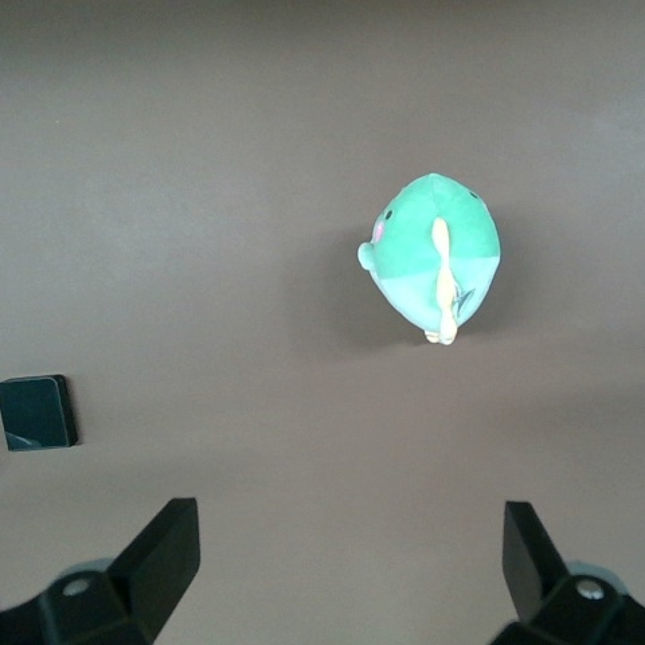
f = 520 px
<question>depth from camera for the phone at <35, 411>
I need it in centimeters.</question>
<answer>approximately 58.6 centimeters</answer>
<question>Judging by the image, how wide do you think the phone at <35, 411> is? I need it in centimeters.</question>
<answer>approximately 7.8 centimeters</answer>
